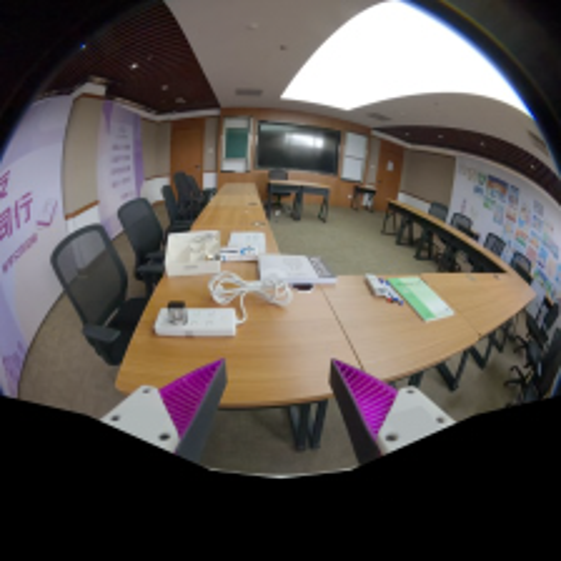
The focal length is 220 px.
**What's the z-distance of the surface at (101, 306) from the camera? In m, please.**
0.85 m

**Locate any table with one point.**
(276, 339)

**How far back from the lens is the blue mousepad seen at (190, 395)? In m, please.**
I can't answer that: there isn't a blue mousepad in the photo.

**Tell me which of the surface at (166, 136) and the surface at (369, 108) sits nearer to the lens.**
the surface at (369, 108)

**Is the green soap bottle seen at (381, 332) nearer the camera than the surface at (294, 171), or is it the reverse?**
I can't find the green soap bottle in this picture.

